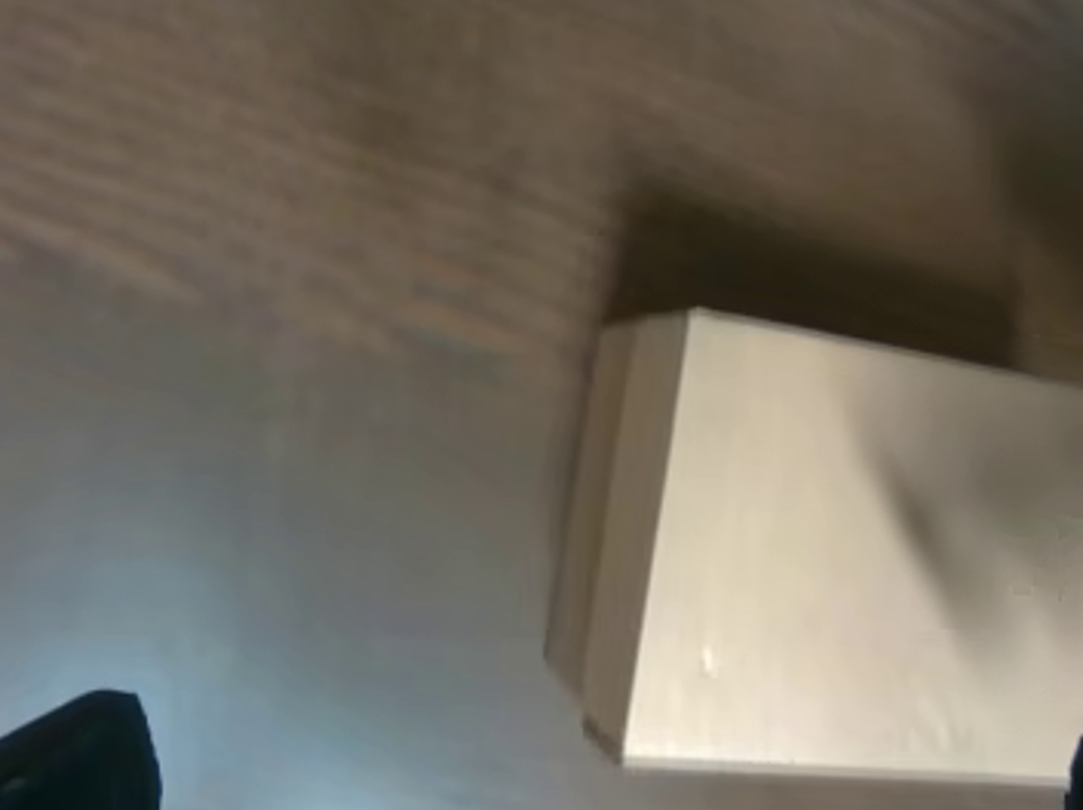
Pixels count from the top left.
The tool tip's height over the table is 287 millimetres.
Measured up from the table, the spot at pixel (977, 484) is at 102 millimetres.
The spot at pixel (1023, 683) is 102 millimetres above the table.
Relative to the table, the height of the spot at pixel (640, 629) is 102 millimetres.
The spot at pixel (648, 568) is 101 millimetres above the table.
